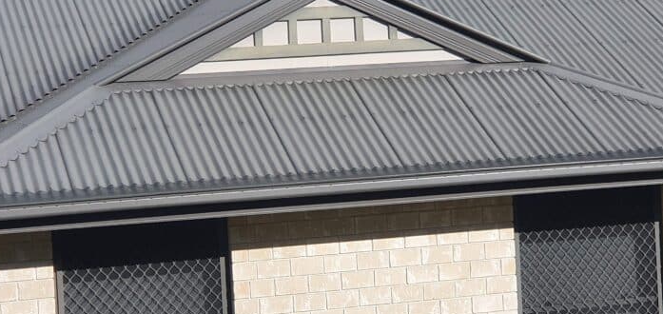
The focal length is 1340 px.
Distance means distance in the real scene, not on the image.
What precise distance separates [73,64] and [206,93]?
198 centimetres

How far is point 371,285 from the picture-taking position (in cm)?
1066

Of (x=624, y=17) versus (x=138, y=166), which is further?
(x=624, y=17)

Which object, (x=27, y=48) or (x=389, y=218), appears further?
(x=27, y=48)

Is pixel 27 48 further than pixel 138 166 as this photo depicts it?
Yes

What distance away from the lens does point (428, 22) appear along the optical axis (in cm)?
1144

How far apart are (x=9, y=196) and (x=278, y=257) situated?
2.24m

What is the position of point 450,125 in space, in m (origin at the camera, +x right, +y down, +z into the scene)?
(0.97, -0.26, 10.92)

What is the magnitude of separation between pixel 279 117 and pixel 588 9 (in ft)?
15.6

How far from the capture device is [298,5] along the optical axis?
11.1m

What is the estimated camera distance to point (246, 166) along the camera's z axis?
10052 millimetres

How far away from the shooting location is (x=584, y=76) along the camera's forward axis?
1199 cm

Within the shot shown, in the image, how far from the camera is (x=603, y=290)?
11364 mm

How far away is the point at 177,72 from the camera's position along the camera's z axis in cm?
1104

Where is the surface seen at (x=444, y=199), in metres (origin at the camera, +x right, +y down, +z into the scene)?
(0.87, 0.32, 10.27)

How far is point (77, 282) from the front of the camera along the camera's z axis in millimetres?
10188

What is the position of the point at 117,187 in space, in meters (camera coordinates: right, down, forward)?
(-1.53, 0.22, 9.57)

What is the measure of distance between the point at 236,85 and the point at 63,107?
4.75ft

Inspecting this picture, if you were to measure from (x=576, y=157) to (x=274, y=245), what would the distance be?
8.07 feet

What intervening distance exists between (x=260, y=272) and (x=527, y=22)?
4735 millimetres

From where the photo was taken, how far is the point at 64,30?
1303 cm
